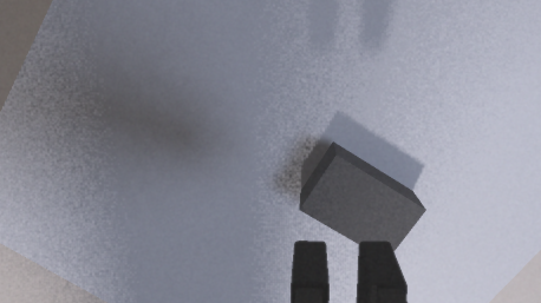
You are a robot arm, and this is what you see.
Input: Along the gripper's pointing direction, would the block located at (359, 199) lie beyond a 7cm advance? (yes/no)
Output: Yes
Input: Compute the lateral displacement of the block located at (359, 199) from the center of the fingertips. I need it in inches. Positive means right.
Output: 0.6
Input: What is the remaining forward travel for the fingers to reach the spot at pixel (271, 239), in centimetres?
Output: 12.3
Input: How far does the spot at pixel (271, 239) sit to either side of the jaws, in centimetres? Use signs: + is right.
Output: -3.5
